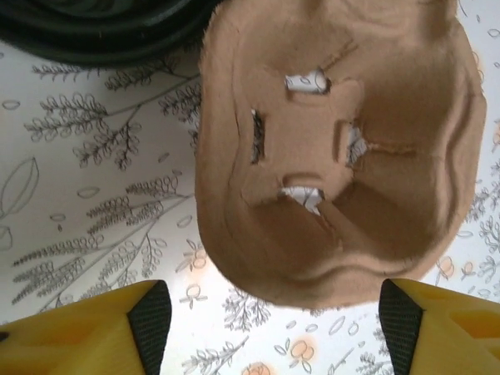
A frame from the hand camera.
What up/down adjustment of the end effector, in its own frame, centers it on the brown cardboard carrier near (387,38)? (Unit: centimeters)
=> Up 6.6 cm
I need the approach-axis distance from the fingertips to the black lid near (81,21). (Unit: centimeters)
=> 4.4 cm
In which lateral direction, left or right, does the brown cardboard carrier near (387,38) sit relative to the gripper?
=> Right
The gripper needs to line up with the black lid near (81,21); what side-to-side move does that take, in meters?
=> Left 0.062 m
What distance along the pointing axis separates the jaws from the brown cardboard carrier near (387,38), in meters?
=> 0.056 m
